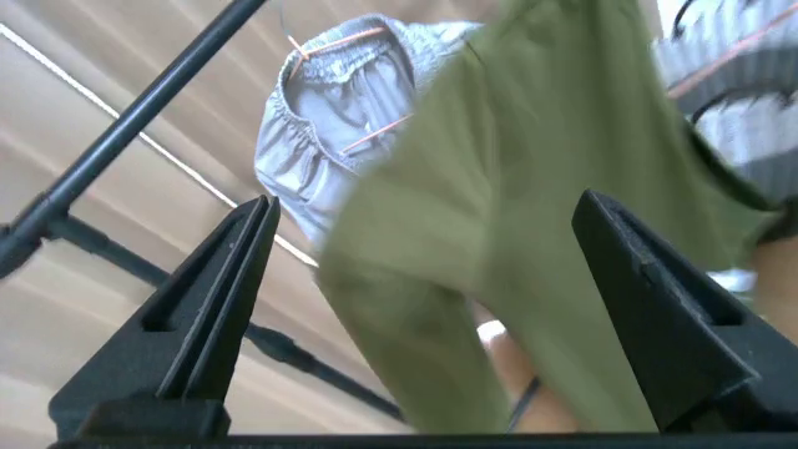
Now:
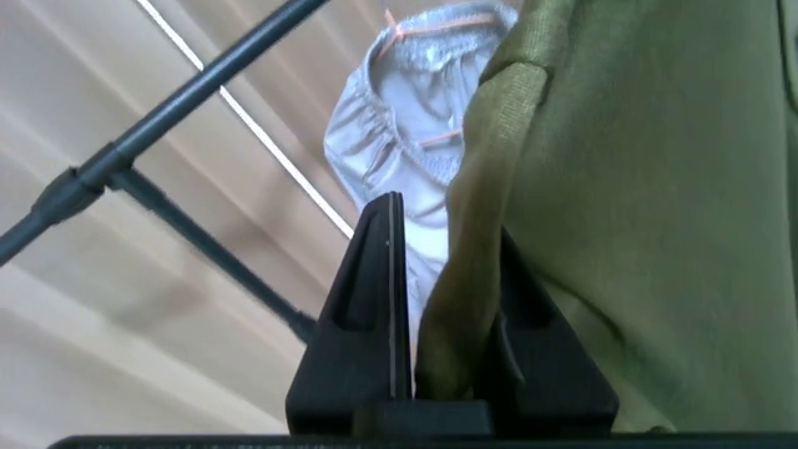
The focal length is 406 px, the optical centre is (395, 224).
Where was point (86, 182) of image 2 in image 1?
[21, 237]
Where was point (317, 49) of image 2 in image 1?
[232, 84]
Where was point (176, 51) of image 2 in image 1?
[90, 104]
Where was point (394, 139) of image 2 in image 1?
[319, 150]
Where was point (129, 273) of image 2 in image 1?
[73, 335]
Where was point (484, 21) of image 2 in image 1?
[376, 32]
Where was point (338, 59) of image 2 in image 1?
[255, 91]
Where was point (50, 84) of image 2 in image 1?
out of view
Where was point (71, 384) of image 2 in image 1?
out of view
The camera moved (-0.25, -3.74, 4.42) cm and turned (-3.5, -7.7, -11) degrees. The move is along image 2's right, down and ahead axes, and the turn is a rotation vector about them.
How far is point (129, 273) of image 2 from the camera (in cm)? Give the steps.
Match in image 1: (73, 335)
Lens distortion: small
Corrected for the turn = (73, 335) rotated by (3.5, 7.7, 11) degrees = (145, 248)
Parallax in y = 248 - 273 = -25 px
Pixels from centre = 248 - 224 = 24 px
Depth = (focal length · move down - pixels from centre · move ahead) / parallax = (406 · (-3.74) - 24 · 4.42) / (-25) = (-1518.44 - 106.08) / (-25) = -1624.52 / (-25) = 65.0 cm
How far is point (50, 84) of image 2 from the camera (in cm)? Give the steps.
Match in image 1: out of view, so can't triangulate
Estimated depth ≈ 54.1 cm
